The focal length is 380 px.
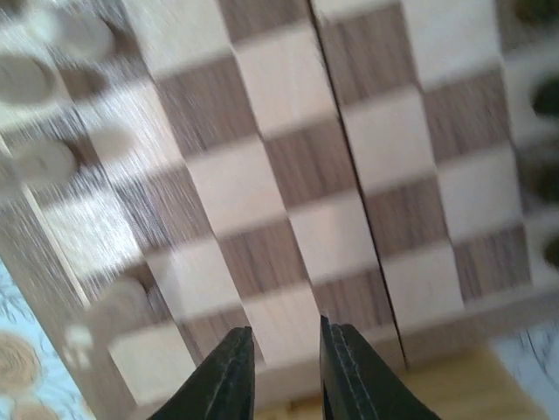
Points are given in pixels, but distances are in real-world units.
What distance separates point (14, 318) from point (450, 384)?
0.207 metres

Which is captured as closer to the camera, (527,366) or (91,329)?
(91,329)

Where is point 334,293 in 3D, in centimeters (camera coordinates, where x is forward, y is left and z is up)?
(15.4, -2.3, -3.4)

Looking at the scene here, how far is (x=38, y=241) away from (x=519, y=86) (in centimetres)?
19.0

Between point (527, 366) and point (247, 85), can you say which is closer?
point (247, 85)

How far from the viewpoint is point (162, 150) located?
13.8 cm

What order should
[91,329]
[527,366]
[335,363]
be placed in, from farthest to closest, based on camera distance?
[527,366] → [91,329] → [335,363]

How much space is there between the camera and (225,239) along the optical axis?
0.148 meters

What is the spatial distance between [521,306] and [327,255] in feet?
0.288

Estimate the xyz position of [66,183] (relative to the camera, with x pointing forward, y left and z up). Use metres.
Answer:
(0.142, 0.080, 0.010)

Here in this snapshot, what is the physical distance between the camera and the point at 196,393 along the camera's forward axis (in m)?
0.061

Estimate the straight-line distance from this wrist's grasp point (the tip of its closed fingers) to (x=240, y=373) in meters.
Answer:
0.022

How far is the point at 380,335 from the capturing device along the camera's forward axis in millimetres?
160

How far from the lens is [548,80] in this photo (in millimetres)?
130

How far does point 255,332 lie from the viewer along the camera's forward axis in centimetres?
16.0

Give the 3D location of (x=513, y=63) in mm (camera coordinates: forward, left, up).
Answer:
(129, -82, 51)

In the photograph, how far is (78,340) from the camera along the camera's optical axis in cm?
11.9

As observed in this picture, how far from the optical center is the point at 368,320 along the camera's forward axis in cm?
15.8

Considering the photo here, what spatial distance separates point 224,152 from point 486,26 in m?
0.100

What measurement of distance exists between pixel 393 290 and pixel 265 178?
0.070m

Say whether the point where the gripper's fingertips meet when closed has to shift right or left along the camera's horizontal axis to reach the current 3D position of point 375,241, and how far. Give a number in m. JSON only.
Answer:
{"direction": "right", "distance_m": 0.034}

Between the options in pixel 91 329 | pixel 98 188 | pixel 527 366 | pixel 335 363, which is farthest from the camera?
pixel 527 366

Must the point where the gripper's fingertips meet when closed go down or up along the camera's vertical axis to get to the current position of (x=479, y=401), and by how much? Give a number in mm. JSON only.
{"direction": "down", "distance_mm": 41}

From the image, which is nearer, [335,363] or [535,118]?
[335,363]

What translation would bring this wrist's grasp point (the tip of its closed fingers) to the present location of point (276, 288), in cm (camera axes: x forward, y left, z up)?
(5.8, 0.5, 0.3)

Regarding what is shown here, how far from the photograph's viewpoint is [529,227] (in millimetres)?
147

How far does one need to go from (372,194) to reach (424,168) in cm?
2.2
